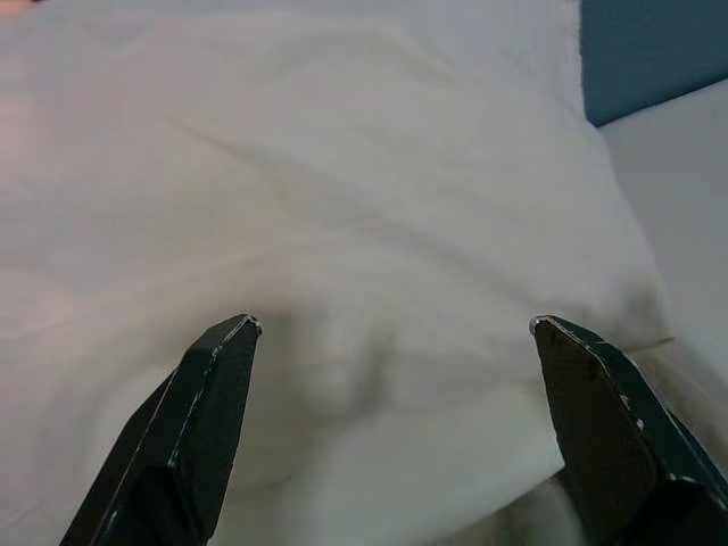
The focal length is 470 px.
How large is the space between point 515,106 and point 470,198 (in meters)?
0.081

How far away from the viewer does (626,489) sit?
0.072m

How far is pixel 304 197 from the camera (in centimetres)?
23.8

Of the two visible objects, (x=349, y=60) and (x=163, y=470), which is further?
(x=349, y=60)

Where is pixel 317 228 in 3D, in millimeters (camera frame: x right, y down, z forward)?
(-26, -23, 241)

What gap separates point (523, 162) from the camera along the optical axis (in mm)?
284

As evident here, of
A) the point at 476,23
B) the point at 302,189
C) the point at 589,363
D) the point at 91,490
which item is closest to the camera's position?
the point at 91,490

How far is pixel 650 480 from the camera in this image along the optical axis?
0.067 metres

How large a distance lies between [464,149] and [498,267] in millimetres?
73

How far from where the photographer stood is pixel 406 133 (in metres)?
0.265

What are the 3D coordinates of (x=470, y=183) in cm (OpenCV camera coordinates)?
(5.9, -5.1, 26.8)

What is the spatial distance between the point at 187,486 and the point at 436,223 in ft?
0.679

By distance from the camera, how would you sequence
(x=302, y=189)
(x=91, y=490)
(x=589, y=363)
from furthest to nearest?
(x=302, y=189) → (x=589, y=363) → (x=91, y=490)

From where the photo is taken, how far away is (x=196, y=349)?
0.088 metres

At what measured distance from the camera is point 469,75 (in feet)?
0.967

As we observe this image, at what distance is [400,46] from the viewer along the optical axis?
28.9cm

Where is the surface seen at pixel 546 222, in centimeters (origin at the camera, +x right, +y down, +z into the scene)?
(10.7, -3.0, 27.7)

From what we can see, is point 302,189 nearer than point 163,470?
No

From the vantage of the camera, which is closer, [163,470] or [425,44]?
[163,470]

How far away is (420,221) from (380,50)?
0.113 metres

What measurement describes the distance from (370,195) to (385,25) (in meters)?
0.125

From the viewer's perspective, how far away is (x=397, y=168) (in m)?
0.256
